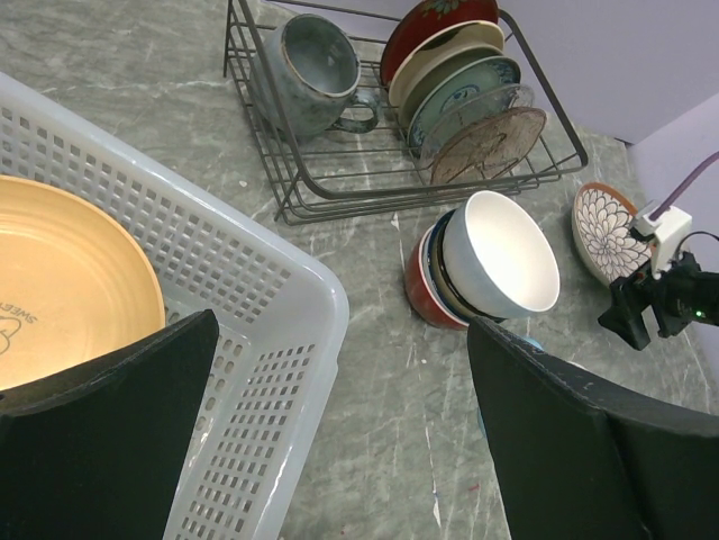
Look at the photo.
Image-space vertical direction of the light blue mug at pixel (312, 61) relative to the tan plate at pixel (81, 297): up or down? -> Up.
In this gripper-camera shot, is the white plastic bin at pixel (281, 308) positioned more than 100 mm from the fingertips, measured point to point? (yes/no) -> Yes.
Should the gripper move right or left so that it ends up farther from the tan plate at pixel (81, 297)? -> Right.
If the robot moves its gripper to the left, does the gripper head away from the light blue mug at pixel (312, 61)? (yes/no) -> No.
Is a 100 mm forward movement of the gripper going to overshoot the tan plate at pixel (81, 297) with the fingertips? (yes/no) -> Yes.
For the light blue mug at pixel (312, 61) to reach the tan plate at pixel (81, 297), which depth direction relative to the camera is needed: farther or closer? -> Closer.
